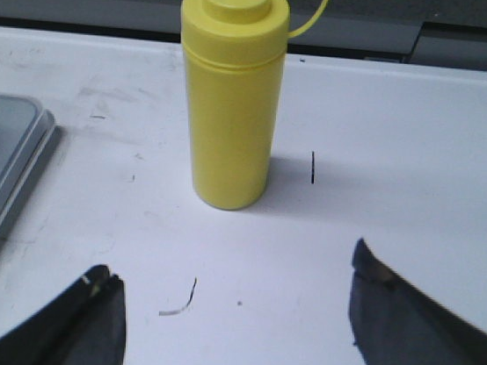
Q1. Suppose the scale at (3, 131) gets bumped rightward in the photo. Does that move it toward the centre?
(A) yes
(B) no
A1. A

Q2. To centre the scale at (3, 131) by extending the frame, which side should I extend, right or left?
(A) left
(B) right
A2. A

